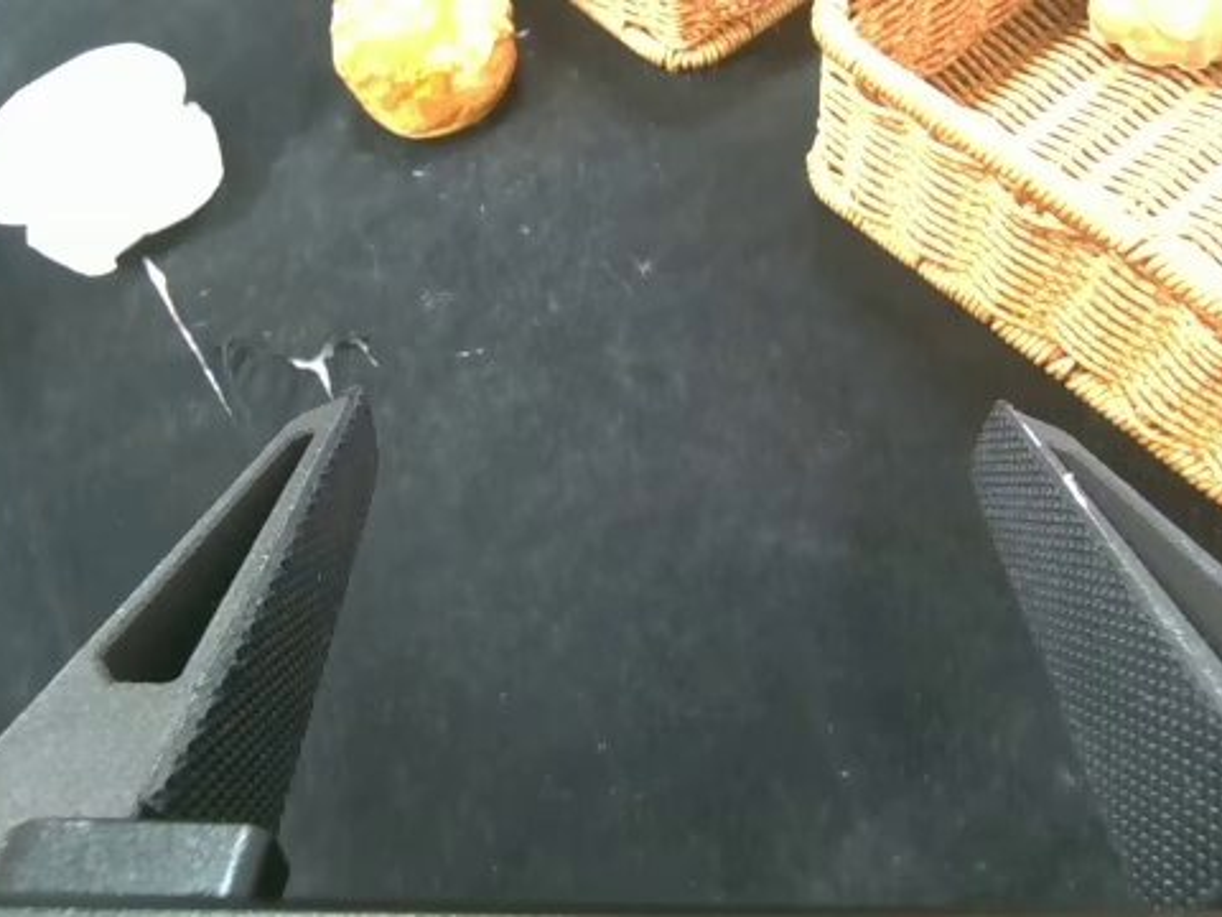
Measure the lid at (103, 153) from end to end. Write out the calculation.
Real size ≈ 9.3 cm
Edges: (2, 223), (185, 98)
Size in the image = √((185 - 2)² + (223 - 98)²) = 222 px
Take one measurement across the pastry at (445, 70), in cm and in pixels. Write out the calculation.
Real size ≈ 7.5 cm
Edges: (337, 70), (515, 70)
Size in the image = 515 - 337 = 178 px
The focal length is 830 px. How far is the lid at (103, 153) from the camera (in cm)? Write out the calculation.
Distance from the camera = focal length × real size / size in the image = 830 × 9.3 / 222 = 34.8 cm
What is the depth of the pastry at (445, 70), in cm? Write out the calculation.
Distance from the camera = focal length × real size / size in the image = 830 × 7.5 / 178 = 35.0 cm
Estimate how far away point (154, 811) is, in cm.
6.8
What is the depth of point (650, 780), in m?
0.233
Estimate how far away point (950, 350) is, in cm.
27.4
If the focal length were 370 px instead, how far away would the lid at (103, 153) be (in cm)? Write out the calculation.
Distance from the camera = focal length × real size / size in the image = 370 × 9.3 / 222 = 15.5 cm
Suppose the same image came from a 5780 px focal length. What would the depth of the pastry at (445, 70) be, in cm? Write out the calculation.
Distance from the camera = focal length × real size / size in the image = 5780 × 7.5 / 178 = 243.5 cm
